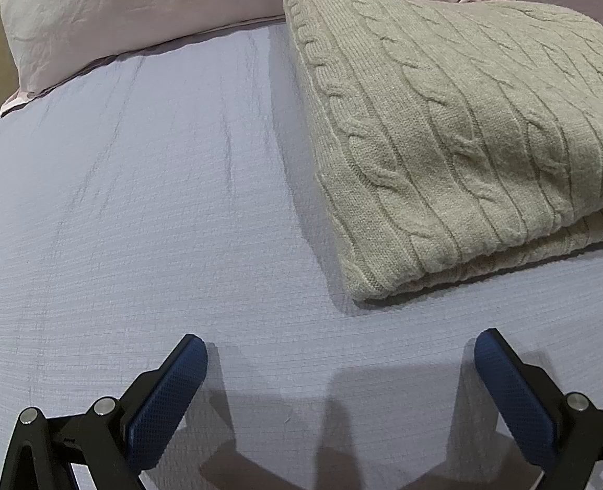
farther target (pixel <363, 188>, the bed at pixel <134, 218>): the bed at pixel <134, 218>
